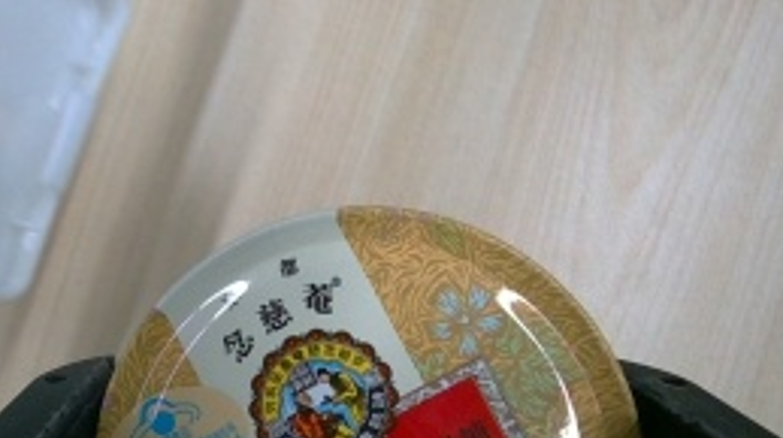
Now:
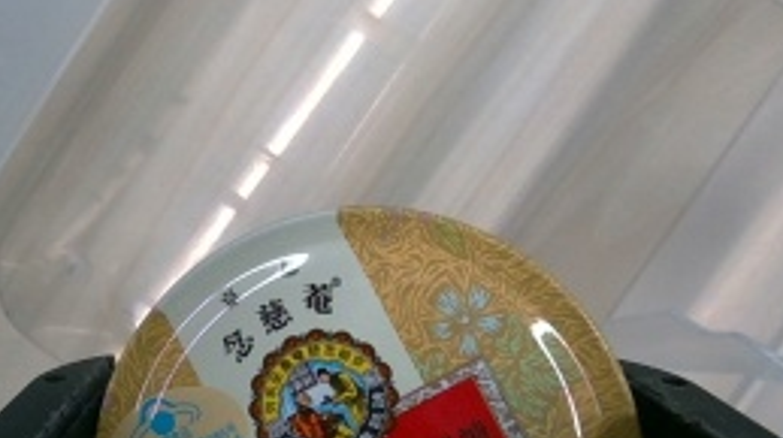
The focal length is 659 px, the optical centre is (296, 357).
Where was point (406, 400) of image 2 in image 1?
moved
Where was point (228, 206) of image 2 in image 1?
out of view
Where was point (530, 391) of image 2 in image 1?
moved
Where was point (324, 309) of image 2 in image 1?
moved
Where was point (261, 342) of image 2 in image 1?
moved
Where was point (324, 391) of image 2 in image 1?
moved
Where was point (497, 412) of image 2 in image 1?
moved
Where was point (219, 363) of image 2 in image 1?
moved
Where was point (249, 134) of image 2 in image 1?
out of view
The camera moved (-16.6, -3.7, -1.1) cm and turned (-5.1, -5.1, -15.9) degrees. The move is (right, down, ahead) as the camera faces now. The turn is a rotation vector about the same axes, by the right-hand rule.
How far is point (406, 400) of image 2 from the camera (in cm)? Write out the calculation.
In image 1: it moved, so can't triangulate
Depth by eye ≈ 7.8 cm
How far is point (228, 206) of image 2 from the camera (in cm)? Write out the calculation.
In image 1: out of view, so can't triangulate
Depth by eye ≈ 21.0 cm
